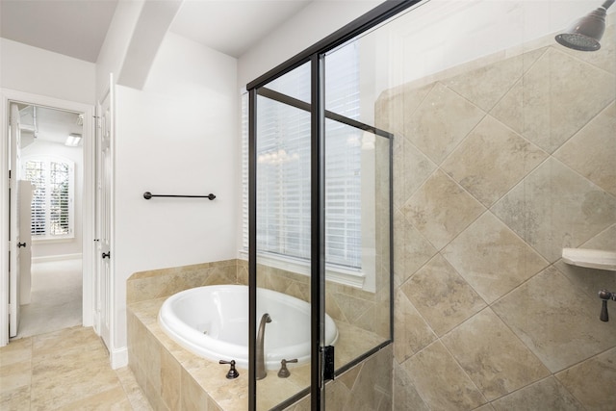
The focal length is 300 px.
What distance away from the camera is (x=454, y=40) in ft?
3.35

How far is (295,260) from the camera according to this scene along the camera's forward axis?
3.77 ft

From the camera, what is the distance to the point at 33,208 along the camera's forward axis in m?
6.56

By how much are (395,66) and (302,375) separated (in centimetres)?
120

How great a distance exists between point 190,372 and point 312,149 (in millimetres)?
1220

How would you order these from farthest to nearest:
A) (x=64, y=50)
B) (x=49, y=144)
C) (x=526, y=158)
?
1. (x=49, y=144)
2. (x=64, y=50)
3. (x=526, y=158)

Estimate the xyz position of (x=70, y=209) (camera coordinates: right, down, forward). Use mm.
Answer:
(-5679, 92, 7062)

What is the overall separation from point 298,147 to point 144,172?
190cm

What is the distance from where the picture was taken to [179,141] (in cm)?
268

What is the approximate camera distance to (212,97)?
2.90m

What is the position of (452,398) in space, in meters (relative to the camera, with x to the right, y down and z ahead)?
(0.54, 0.73, 1.11)

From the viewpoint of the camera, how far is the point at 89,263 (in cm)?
303

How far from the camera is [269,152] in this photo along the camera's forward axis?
4.12 feet

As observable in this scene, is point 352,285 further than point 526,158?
Yes

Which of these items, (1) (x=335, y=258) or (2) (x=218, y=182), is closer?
(1) (x=335, y=258)

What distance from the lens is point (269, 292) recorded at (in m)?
1.26

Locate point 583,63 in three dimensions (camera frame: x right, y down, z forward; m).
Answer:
(0.74, -0.38, 0.79)

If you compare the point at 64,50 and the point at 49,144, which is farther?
the point at 49,144

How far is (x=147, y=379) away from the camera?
1892 millimetres

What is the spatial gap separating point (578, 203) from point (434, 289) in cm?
56

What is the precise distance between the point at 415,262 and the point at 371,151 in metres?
0.49

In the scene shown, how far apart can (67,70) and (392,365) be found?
3.80 metres

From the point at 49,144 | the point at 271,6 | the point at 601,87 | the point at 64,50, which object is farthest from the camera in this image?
the point at 49,144
